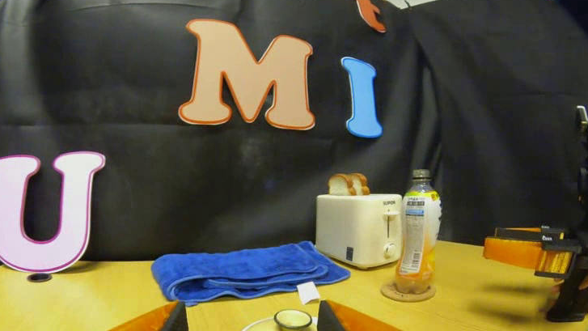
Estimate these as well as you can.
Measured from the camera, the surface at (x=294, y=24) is 80.5 cm away.
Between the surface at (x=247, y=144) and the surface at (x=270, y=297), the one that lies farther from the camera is the surface at (x=247, y=144).
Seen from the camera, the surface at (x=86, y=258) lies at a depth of 44.3 cm.
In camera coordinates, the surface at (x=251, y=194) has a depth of 66.3 cm.
